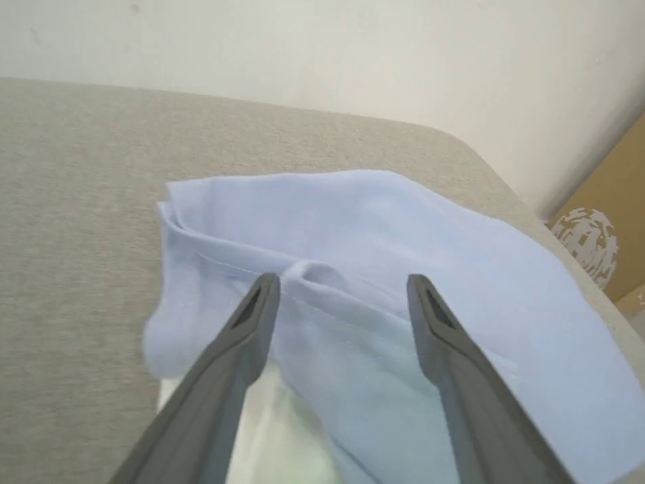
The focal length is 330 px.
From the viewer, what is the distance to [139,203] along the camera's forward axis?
0.216 meters

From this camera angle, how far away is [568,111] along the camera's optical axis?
61.4cm

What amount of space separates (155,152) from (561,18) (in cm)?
62.4

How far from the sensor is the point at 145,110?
0.314 m

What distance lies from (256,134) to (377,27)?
294 mm

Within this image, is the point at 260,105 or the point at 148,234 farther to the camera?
the point at 260,105

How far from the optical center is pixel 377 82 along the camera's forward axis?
0.531m

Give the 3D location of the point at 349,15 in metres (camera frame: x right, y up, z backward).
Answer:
(0.038, 0.316, -0.454)

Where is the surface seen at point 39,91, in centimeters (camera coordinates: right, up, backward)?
(-26.1, 13.9, -30.9)

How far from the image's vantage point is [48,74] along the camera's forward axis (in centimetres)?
45.7

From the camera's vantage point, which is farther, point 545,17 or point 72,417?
point 545,17

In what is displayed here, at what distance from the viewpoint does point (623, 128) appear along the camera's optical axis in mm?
663

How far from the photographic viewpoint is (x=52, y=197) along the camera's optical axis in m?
0.205

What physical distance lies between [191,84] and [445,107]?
42.2cm

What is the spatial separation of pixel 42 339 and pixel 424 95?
1.919 feet

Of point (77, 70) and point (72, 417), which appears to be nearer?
point (72, 417)

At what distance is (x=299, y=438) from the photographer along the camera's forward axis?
5.29 inches

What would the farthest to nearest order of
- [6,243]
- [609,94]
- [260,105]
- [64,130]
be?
1. [609,94]
2. [260,105]
3. [64,130]
4. [6,243]

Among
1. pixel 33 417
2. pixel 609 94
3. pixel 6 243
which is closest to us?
pixel 33 417

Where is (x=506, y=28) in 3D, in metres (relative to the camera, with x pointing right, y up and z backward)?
(0.286, 0.334, -0.486)

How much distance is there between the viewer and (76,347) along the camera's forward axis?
0.495 ft

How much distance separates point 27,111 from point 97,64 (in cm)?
23.8

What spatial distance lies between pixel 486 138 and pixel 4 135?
2.284ft
